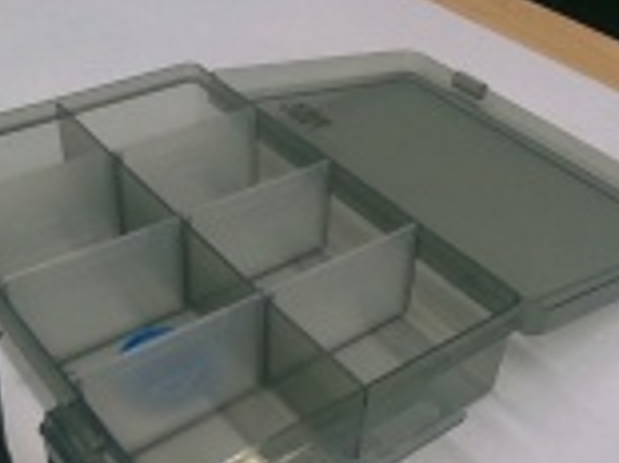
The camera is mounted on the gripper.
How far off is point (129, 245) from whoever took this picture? The range from the camera to point (129, 245) is 11.3 in.
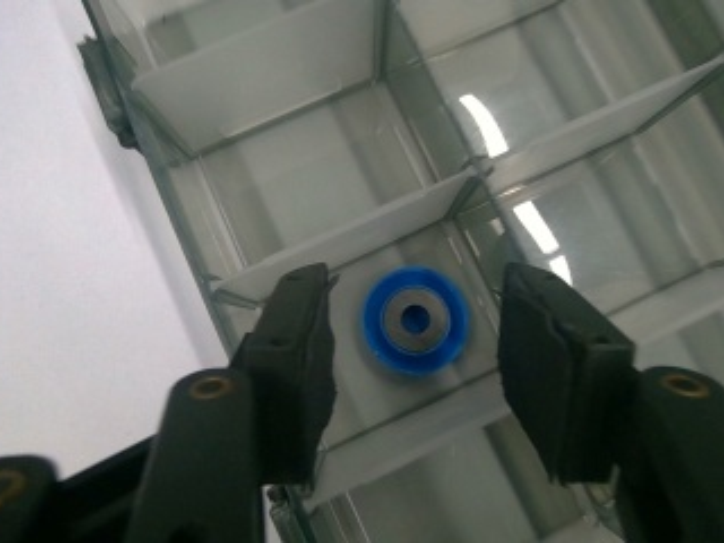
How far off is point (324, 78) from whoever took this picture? The range from the camera to point (324, 78) is 5.5 in.
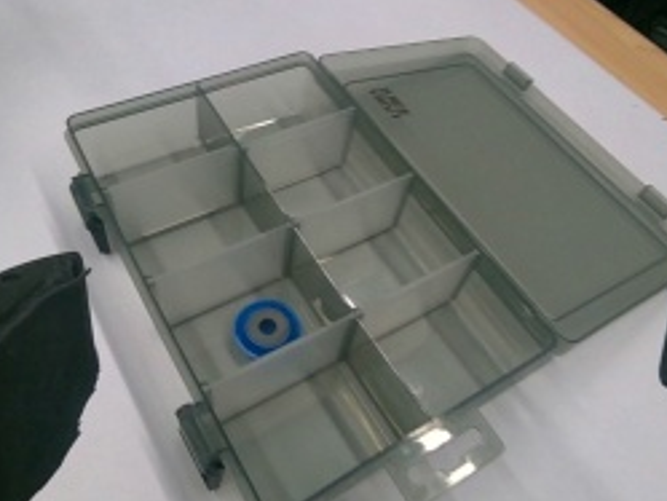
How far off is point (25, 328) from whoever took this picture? The range from the camera to point (25, 328) is 2.8 in.
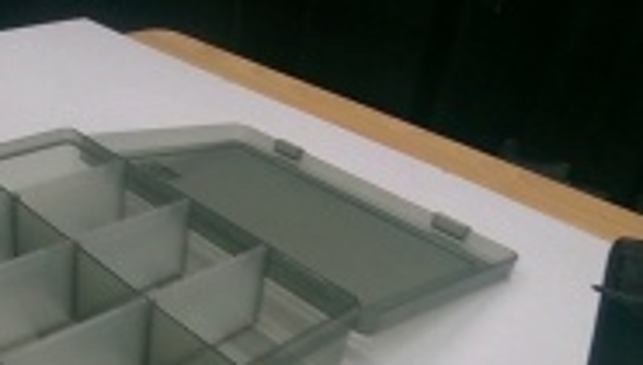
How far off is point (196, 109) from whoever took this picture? The range from the camera to point (196, 109) is 21.8 in.
